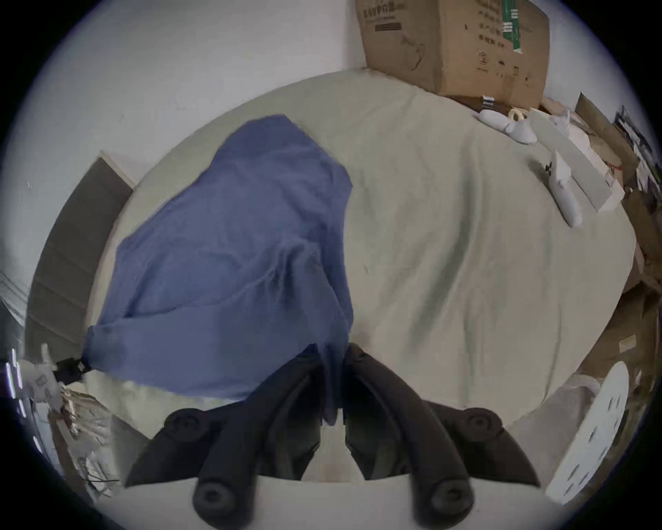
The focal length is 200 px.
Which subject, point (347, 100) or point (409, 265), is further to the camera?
point (347, 100)

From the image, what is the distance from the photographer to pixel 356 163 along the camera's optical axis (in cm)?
24.8

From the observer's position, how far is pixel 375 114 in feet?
1.022

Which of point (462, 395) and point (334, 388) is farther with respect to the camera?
point (462, 395)

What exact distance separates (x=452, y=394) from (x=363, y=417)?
0.352ft

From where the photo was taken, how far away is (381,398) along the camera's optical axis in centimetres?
5.8

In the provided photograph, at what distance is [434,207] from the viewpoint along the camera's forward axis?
19.2cm

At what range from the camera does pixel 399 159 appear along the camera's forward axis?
237 mm

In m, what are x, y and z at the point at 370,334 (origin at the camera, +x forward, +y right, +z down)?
(0.155, 0.033, 0.057)

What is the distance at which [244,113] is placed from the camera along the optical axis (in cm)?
54.6

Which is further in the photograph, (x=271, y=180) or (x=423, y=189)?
(x=271, y=180)

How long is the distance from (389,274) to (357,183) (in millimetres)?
126

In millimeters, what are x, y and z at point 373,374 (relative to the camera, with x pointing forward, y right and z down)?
(72, 18, 45)

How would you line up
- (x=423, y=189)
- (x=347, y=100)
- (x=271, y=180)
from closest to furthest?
(x=423, y=189)
(x=271, y=180)
(x=347, y=100)

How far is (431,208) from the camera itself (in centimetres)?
19.2

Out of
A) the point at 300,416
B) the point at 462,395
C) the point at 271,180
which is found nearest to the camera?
the point at 300,416

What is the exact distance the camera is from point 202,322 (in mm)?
186

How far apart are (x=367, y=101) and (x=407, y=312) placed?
0.474m

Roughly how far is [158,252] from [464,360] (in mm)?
436

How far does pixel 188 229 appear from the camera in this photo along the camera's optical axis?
0.255 m

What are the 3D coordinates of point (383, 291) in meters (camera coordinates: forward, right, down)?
(0.167, 0.047, 0.023)

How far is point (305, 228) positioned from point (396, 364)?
0.160m

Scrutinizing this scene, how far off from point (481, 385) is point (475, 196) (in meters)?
0.206
